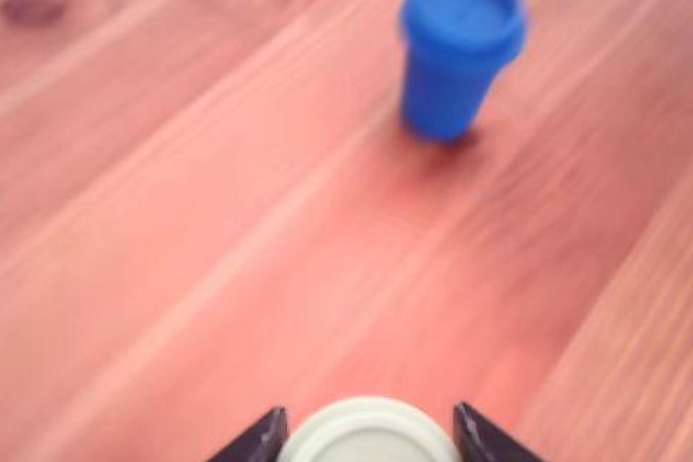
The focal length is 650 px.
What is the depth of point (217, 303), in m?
0.181
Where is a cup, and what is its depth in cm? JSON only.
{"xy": [462, 17], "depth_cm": 18.0}
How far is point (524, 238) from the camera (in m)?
0.199
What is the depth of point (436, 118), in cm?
20.3
